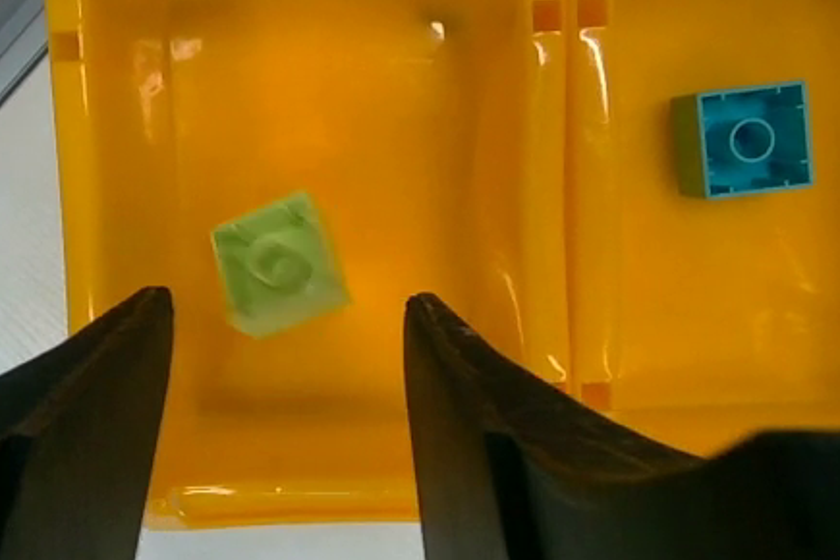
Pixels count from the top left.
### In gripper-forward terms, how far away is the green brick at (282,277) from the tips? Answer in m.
Around 0.050 m to go.

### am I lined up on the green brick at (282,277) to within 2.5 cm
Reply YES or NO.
NO.

